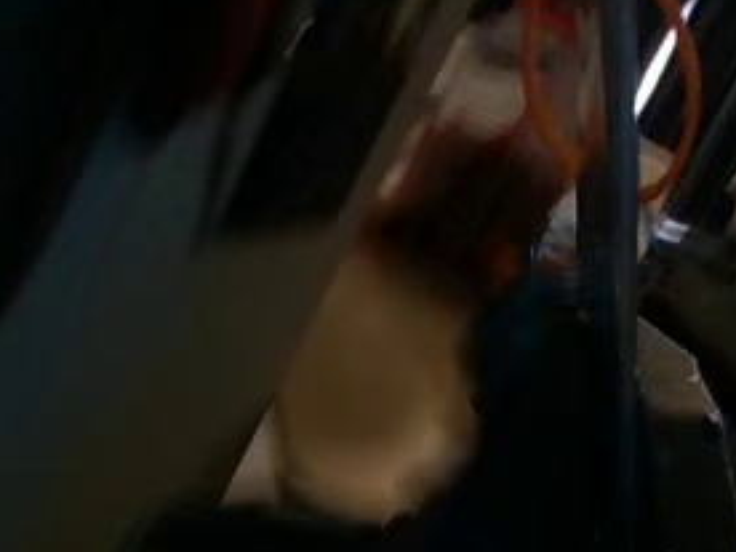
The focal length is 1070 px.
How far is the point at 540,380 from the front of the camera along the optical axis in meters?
0.083

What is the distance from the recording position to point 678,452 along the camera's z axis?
0.076m

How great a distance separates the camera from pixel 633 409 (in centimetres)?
7.8

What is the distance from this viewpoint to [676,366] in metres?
0.087
